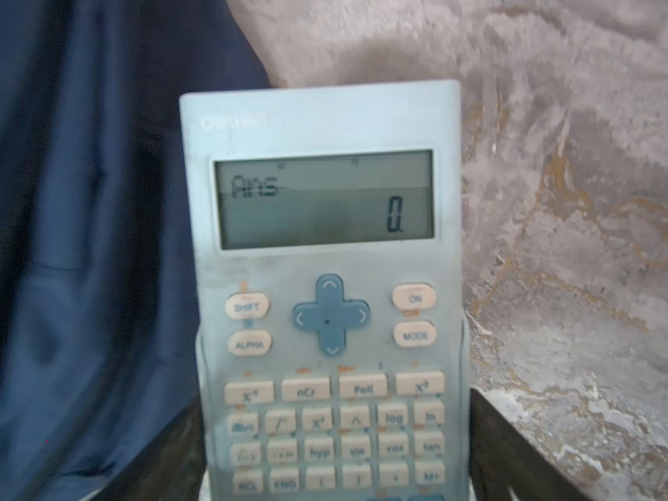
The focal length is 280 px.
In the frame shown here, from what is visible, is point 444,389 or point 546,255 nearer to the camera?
point 444,389

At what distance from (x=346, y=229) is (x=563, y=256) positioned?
0.134 meters

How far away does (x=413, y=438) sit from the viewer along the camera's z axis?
0.080 m

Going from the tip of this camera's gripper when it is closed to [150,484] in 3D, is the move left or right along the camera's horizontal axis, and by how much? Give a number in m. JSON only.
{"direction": "left", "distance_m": 0.040}

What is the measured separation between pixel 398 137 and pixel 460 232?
1.17 inches

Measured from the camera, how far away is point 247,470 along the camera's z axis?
0.263ft

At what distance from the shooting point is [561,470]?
0.488 feet

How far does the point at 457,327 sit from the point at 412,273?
0.019m

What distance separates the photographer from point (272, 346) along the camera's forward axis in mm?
79

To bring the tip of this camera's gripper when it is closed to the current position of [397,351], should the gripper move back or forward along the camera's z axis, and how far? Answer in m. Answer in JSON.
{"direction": "back", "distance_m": 0.017}

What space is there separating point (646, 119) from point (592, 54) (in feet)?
0.130

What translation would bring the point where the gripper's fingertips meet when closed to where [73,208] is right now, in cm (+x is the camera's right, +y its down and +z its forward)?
(-9.6, -6.3, 0.9)

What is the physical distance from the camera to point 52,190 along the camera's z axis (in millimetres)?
102

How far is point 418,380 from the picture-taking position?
0.078m

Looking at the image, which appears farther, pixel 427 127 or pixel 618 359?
pixel 618 359

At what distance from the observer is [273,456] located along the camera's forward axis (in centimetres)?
7.9

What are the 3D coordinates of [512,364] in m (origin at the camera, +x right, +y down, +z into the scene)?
(0.095, 0.057, 0.150)

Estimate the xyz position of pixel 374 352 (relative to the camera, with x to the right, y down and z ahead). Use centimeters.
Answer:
(1.1, 2.7, 7.8)

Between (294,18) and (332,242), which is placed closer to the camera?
(332,242)

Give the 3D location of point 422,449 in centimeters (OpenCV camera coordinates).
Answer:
(2.5, 5.2, 7.9)

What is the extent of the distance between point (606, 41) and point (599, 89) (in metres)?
0.022

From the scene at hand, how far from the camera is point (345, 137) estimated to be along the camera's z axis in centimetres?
7.4

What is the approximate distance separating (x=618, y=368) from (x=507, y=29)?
0.565 feet

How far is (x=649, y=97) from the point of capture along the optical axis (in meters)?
0.136

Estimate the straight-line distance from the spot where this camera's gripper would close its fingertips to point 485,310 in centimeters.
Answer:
10.1
